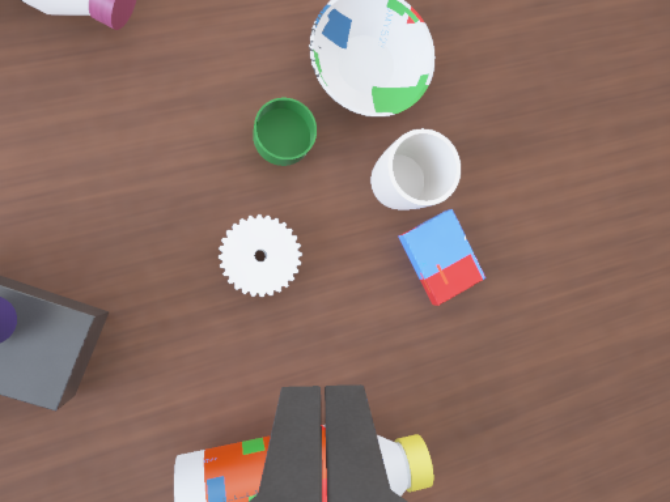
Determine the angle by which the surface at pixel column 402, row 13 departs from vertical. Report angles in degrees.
42°
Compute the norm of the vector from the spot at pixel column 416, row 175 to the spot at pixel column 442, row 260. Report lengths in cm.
6.0 cm
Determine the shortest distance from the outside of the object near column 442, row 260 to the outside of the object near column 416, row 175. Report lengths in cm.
1.2 cm
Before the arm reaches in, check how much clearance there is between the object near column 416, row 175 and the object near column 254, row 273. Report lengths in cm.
6.0 cm
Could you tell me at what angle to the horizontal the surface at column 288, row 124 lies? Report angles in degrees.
0°
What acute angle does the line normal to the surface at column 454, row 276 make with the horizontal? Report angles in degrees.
90°
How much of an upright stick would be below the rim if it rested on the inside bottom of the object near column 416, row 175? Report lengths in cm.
4.4 cm
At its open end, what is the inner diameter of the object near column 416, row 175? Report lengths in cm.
4.0 cm
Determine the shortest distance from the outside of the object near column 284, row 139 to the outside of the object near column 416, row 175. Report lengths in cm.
4.2 cm
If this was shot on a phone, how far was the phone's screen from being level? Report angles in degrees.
12°
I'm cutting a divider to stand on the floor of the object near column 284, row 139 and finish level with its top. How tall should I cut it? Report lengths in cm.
1.6 cm
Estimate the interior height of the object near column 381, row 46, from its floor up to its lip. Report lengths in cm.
1.9 cm
